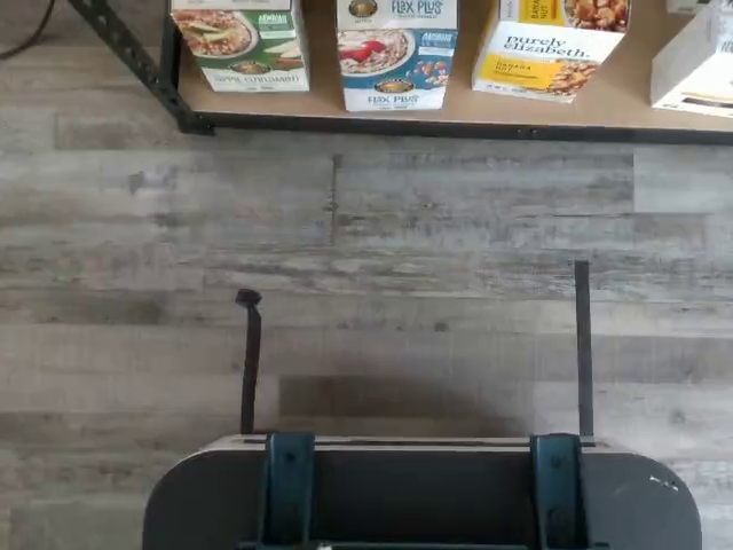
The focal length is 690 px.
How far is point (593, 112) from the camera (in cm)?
91.0
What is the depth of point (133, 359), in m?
0.966
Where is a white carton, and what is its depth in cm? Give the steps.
Pixel: (543, 48)
Edges: (481, 50), (612, 50)
Size in pixels = 612 − 481 = 131 px
Physical size ≈ 14.0 cm
Distance from the camera = focal length × physical size / size in pixels = 690 × 14.0 / 131 = 73.7 cm
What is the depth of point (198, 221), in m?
0.977
